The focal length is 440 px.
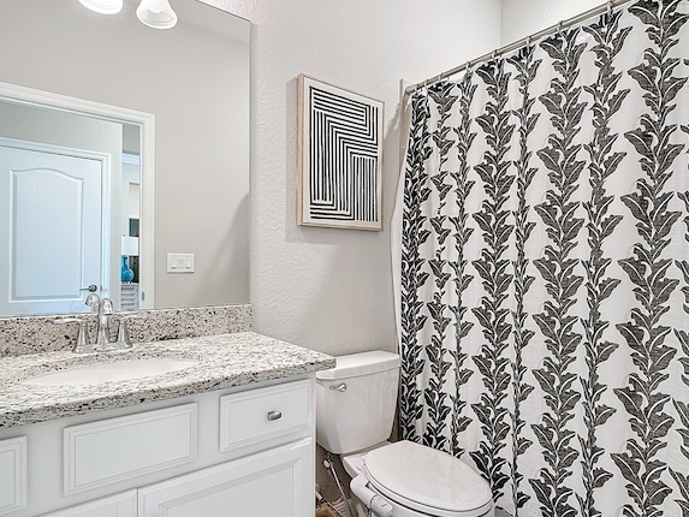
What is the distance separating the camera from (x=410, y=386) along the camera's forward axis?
2028 millimetres

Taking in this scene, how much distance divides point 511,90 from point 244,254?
3.78 feet

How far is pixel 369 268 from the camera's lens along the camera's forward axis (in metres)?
2.05

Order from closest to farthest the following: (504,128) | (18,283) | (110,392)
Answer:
(110,392) → (18,283) → (504,128)

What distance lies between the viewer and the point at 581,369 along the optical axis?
1414 mm

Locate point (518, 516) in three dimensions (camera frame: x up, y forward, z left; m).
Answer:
(-0.94, 1.60, -0.63)

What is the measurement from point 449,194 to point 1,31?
5.13 ft

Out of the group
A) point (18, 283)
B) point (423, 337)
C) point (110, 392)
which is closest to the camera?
point (110, 392)

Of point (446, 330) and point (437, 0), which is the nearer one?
point (446, 330)

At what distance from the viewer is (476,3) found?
2466mm

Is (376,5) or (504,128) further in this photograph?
(376,5)

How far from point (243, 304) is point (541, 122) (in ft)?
4.07

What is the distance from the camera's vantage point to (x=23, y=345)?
1261mm

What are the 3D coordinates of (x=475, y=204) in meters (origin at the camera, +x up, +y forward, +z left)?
(0.21, 1.74, -0.52)

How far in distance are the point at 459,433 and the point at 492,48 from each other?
6.94 ft

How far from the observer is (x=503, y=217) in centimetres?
164

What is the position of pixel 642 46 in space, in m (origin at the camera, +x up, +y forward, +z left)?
(0.62, 1.28, -0.87)

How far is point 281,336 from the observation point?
1756 millimetres

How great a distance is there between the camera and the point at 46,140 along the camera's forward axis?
1327mm

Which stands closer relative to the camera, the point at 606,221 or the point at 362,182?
the point at 606,221

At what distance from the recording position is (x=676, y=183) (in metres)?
1.22

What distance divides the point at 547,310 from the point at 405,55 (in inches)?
54.8

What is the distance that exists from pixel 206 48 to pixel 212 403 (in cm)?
123
